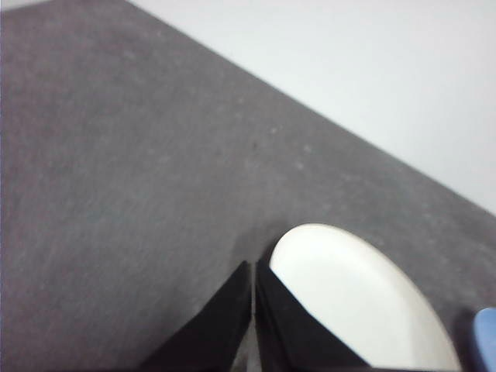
Prompt: Would the gripper have to move left or right to meet the blue plate near (485, 333)?
Response: right

Prompt: What advance is still needed to bring the fingertips level with the blue plate near (485, 333)? [cm]
Response: 22.2

